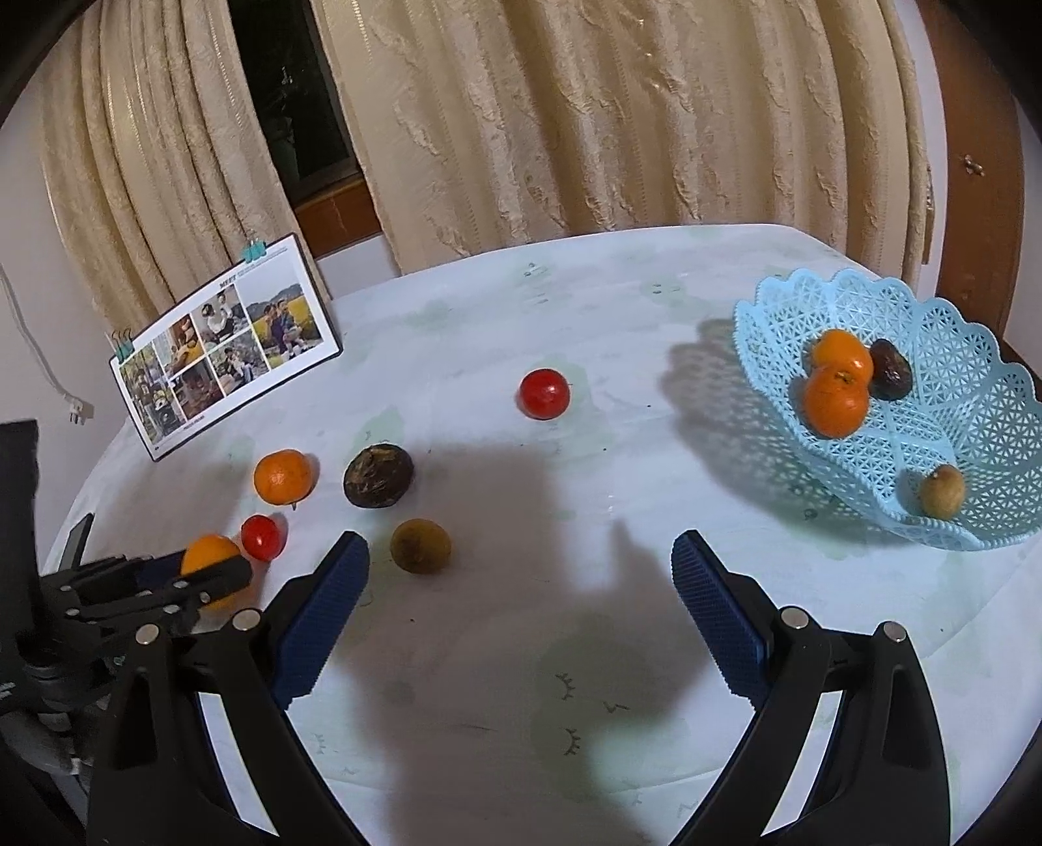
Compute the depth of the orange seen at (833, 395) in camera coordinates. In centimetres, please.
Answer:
~14.8 cm.
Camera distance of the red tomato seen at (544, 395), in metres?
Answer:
~0.221 m.
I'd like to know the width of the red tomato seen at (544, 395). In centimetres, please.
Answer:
~2.9 cm.
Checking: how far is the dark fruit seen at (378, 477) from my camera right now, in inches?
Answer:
~7.9 in.
